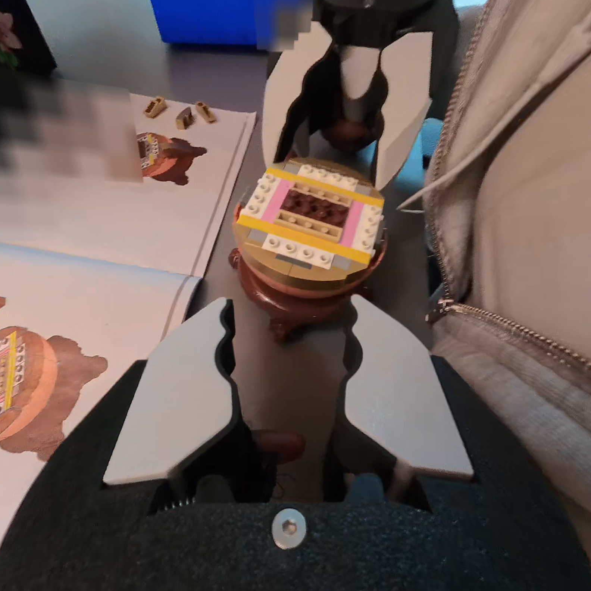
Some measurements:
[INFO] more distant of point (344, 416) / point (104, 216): point (104, 216)
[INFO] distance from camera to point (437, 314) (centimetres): 19.0
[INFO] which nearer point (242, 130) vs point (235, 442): point (235, 442)
